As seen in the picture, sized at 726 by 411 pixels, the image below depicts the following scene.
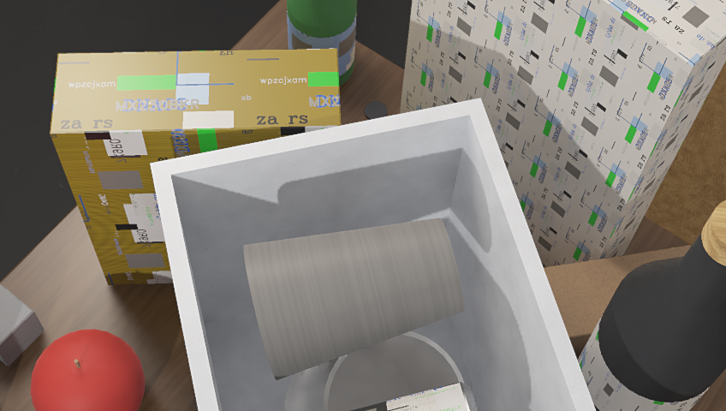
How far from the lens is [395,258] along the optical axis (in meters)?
0.62

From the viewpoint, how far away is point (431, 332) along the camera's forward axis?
2.760 feet

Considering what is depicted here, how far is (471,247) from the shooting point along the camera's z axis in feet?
2.43

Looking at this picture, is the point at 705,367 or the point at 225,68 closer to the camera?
the point at 705,367

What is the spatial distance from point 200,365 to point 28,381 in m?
0.27

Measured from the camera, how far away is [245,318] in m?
0.84

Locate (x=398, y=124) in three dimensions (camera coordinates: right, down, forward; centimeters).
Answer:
(2.1, -4.8, 67.1)

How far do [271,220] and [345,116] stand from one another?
0.23m

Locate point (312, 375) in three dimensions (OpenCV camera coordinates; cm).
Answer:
(-3.1, 10.5, 69.9)

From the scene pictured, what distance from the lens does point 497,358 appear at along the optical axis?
73.1 centimetres

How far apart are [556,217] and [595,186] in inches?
2.74

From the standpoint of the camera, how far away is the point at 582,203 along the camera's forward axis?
2.542ft

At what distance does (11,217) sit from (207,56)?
1.33m

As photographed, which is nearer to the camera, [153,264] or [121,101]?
[121,101]

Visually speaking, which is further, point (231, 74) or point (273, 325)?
point (231, 74)

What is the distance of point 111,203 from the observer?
0.74 metres

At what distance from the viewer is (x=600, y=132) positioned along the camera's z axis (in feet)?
2.31
